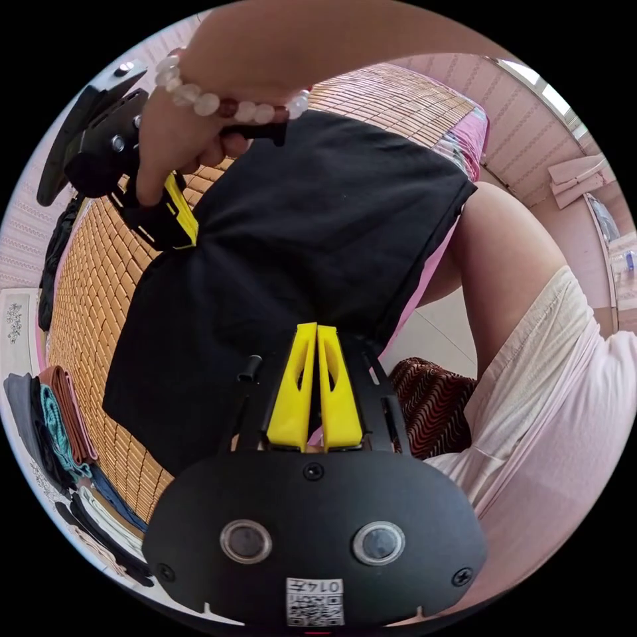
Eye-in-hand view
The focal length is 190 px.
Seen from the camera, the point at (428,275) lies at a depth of 8.7 inches.
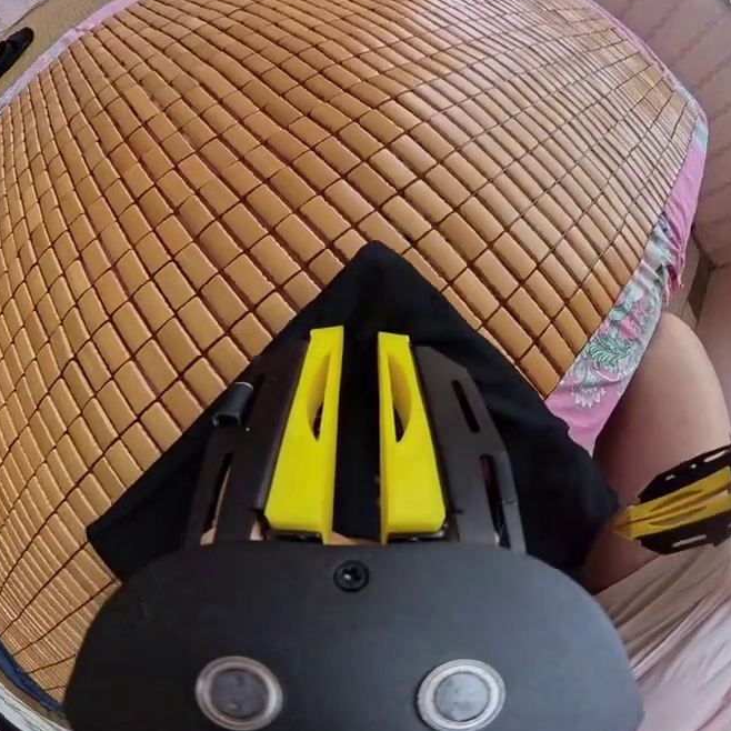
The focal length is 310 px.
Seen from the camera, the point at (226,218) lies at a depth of 8.6 inches.
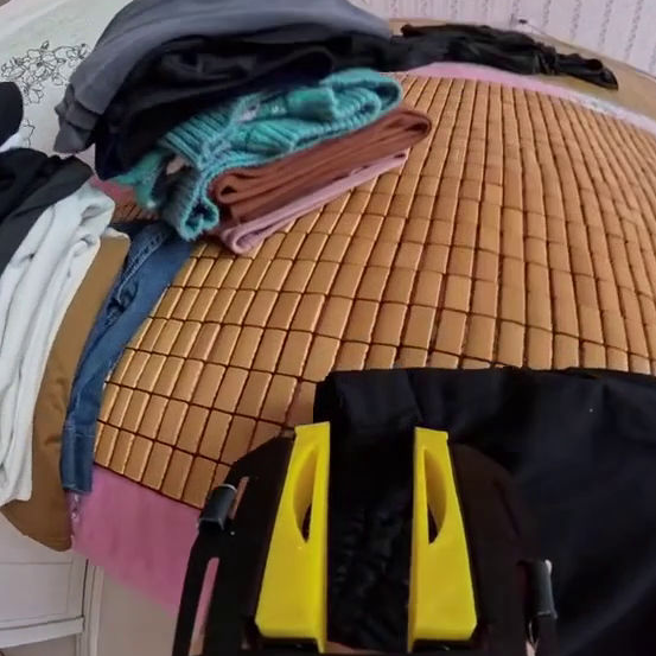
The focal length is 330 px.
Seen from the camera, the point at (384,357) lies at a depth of 11.1 inches.
